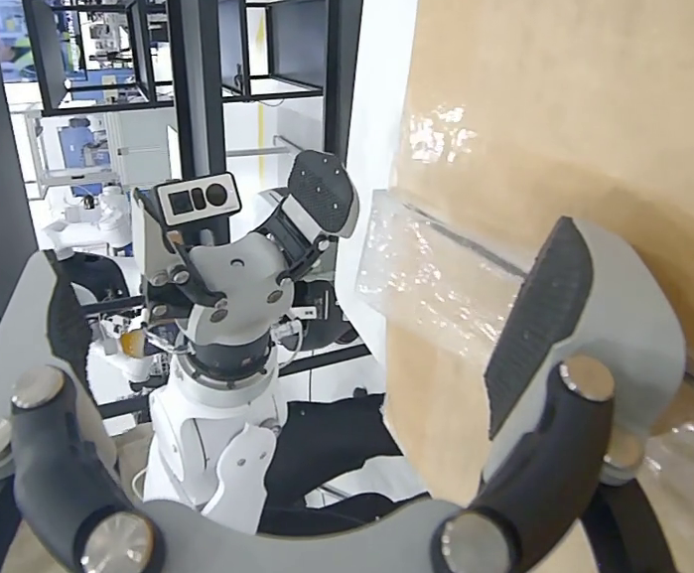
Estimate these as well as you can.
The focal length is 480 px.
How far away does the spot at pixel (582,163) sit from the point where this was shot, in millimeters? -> 122 mm
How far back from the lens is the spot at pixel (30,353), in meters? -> 0.084 m
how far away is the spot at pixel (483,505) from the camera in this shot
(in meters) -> 0.070 m
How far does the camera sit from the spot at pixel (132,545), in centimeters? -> 5.8 cm
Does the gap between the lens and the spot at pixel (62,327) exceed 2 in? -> Yes
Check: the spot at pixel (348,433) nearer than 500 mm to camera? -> No
